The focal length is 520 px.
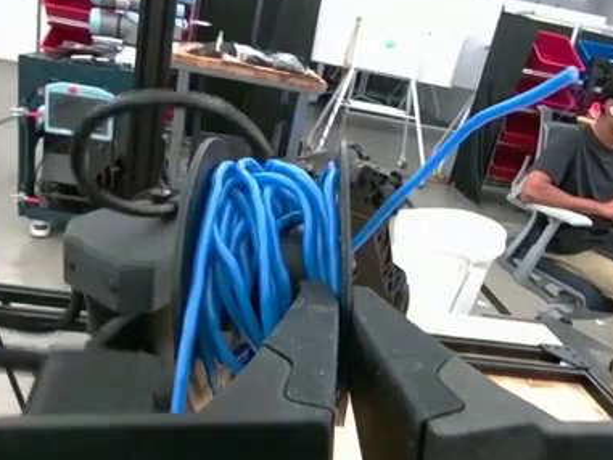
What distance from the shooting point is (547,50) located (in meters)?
4.294

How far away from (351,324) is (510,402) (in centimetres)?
3.1

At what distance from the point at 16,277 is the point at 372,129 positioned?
392.5 cm

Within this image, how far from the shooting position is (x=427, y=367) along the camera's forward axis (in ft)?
0.227

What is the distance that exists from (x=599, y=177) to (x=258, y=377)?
2334 mm

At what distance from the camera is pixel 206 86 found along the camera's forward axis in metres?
3.159

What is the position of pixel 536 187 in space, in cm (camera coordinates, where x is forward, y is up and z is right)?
(208.6, 17.1, 91.4)

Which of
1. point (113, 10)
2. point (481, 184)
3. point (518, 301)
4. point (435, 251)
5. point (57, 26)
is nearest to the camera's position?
point (435, 251)

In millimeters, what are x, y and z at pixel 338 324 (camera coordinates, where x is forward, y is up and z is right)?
(87, -15, 5)

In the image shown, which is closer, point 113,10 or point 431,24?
point 113,10

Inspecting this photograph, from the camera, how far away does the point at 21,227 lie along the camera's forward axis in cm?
254.2

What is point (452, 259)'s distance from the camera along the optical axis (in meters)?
1.889

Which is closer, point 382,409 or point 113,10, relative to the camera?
point 382,409

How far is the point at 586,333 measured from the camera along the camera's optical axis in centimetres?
217.4

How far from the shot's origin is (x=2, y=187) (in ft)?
9.540

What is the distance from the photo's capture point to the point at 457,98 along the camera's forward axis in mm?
5188

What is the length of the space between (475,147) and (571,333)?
2.647 metres

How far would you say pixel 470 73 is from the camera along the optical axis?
16.399ft

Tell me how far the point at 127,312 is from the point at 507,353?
80.9cm

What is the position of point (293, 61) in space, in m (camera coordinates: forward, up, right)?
(2.494, 0.814, -0.064)

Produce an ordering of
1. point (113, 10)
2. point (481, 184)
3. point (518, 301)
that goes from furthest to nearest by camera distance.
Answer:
point (481, 184) > point (518, 301) > point (113, 10)

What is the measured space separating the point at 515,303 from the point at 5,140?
355.6cm

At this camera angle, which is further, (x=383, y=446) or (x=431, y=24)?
(x=431, y=24)
